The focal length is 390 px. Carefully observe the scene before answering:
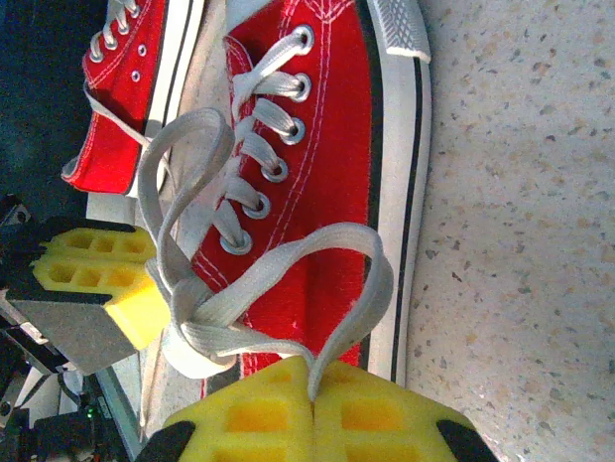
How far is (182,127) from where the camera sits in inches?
4.89

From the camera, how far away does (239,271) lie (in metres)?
0.12

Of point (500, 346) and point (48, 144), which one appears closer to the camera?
point (500, 346)

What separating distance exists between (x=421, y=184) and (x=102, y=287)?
135mm

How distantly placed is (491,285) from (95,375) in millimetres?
546

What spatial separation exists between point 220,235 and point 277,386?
5.9 centimetres

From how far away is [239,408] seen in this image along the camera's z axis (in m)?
0.07

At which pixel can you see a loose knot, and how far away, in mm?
[193,309], 98 mm

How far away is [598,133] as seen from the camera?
97 millimetres

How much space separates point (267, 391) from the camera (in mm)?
73

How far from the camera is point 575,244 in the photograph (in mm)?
100

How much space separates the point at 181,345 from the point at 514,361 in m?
0.09

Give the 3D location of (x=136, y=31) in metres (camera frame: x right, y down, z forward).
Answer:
(-0.127, -0.148, 0.288)

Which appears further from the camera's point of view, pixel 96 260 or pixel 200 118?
pixel 96 260

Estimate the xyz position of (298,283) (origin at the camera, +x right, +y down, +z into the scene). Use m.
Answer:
(-0.003, 0.017, 0.129)

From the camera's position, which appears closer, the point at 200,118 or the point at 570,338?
the point at 570,338

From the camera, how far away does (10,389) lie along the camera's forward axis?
0.558 ft

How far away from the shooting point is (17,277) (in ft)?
0.52
